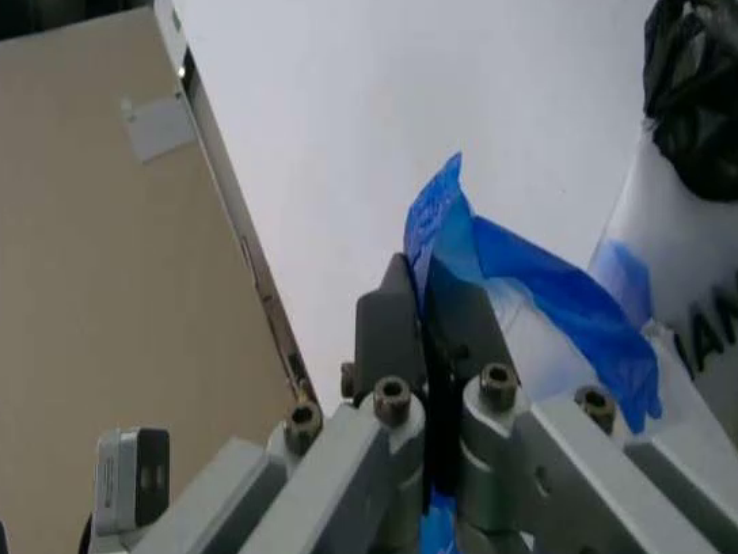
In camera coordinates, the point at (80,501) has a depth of 183.7 cm.
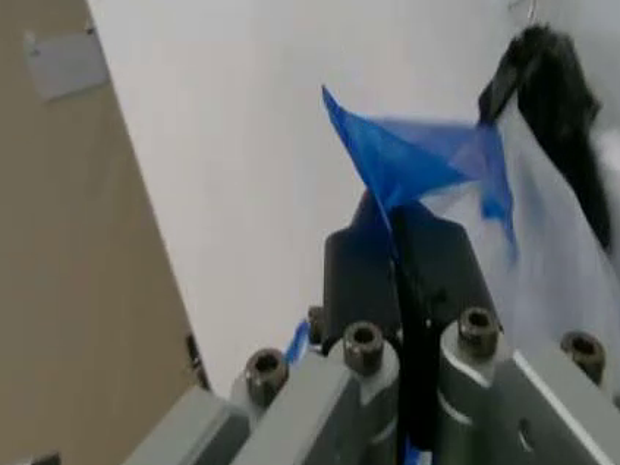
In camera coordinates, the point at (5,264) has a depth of 197.6 cm.
